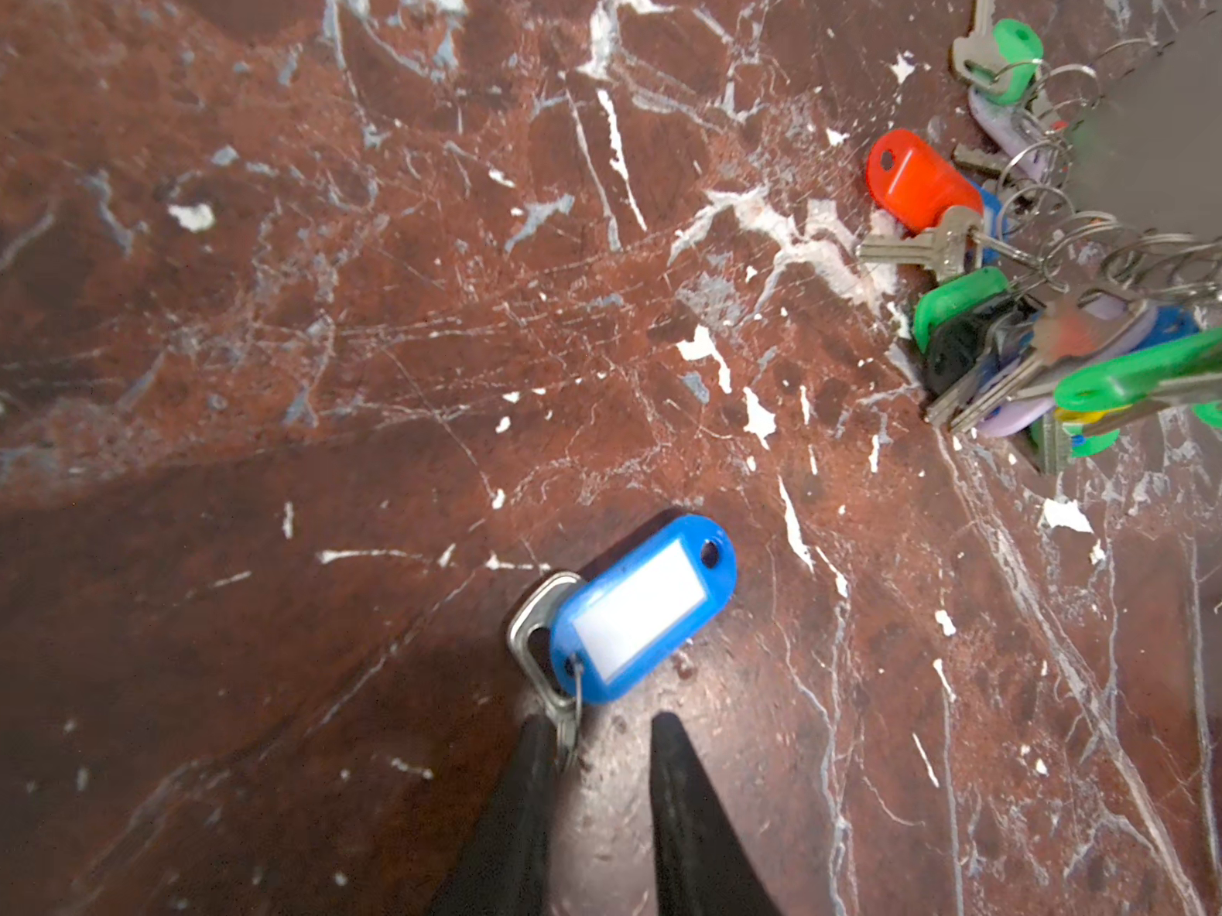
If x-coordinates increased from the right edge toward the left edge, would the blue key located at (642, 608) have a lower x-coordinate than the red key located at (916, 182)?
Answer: no
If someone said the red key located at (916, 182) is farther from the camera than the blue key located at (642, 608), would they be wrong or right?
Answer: right
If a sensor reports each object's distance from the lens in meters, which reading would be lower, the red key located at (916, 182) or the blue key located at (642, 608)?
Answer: the blue key
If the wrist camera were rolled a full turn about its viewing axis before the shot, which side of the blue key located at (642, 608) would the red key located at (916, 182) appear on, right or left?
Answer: right
